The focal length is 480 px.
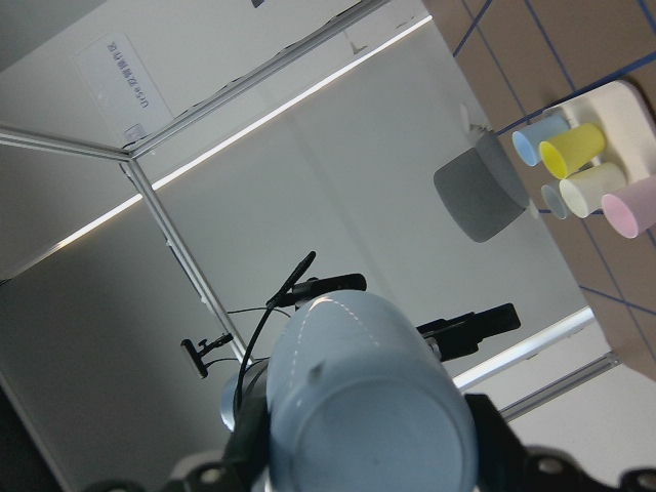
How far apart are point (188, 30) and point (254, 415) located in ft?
9.15

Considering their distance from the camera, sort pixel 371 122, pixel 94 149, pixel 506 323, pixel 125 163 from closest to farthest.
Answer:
pixel 506 323 < pixel 94 149 < pixel 125 163 < pixel 371 122

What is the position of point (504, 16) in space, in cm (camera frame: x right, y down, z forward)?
(33.0, -43.3, 89.8)

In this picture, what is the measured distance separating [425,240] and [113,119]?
1.82 meters

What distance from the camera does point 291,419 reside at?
0.434 feet

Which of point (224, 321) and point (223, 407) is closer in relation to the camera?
point (223, 407)

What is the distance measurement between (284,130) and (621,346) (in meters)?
1.86

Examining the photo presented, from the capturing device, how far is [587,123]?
81.7 cm

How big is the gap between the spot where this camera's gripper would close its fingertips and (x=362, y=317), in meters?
0.03

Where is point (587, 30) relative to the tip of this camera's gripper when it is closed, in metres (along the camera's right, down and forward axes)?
(0.366, -0.374, 0.534)

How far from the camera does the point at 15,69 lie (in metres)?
2.65

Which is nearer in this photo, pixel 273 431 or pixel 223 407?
pixel 273 431

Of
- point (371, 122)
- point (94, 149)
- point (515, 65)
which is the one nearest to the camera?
point (515, 65)

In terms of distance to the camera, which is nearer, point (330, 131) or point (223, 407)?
point (223, 407)

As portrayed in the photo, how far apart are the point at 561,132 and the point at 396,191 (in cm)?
160.4

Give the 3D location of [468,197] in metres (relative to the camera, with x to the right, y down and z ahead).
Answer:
(0.650, -0.228, 2.233)

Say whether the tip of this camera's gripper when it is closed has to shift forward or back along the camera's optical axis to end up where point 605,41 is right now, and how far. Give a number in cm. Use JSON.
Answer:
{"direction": "forward", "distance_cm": 51.3}

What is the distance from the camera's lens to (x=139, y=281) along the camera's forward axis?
8.586 ft

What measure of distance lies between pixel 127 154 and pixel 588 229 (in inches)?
47.79

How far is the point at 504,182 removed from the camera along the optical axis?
212.9cm

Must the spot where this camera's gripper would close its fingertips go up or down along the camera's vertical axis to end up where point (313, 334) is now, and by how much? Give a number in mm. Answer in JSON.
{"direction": "up", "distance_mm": 27}

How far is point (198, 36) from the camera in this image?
254.0 cm

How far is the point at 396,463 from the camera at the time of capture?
0.13 m

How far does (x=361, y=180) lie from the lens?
251.2cm

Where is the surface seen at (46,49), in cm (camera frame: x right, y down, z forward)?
(-157.5, -109.1, 263.2)

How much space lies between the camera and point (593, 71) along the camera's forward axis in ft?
2.42

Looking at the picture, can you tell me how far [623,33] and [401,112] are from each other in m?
1.88
